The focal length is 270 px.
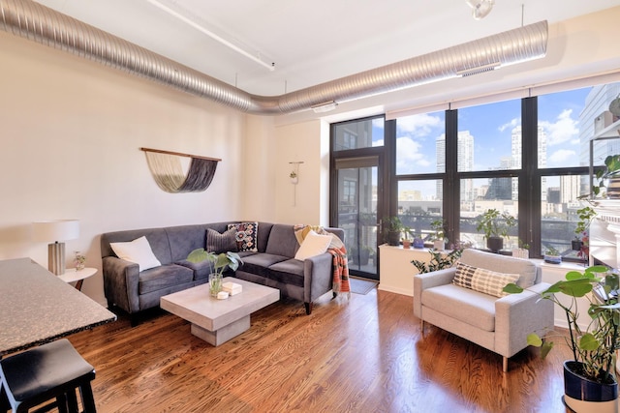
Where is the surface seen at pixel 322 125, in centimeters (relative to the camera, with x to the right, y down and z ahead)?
(21, -139, 457)

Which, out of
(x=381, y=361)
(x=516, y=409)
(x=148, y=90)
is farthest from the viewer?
(x=148, y=90)

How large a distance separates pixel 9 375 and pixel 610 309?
309 centimetres

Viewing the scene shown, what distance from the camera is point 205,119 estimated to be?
4.31 meters

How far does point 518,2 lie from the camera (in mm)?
2328

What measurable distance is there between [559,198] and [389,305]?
231cm

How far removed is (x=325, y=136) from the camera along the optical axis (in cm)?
468

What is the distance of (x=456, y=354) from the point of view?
2.31 meters

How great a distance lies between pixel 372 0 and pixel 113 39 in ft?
8.03

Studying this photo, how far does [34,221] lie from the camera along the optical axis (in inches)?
107

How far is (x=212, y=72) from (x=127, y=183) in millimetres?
1882

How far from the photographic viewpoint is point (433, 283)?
8.93ft

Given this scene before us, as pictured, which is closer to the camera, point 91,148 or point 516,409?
point 516,409

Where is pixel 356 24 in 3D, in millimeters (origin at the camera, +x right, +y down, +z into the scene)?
(457, -1810, 2656)

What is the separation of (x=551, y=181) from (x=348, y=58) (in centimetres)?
281

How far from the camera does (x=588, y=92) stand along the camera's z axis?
293 centimetres

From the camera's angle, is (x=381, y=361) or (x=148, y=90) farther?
(x=148, y=90)

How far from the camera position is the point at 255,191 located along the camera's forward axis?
4.90 meters

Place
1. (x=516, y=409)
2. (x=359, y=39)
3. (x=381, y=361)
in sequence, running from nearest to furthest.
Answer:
(x=516, y=409) → (x=381, y=361) → (x=359, y=39)

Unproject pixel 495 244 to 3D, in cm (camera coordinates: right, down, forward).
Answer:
(224, 46, 323)

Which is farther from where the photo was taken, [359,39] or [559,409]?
[359,39]

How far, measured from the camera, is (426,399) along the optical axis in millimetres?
1792

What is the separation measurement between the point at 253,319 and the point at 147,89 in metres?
3.29
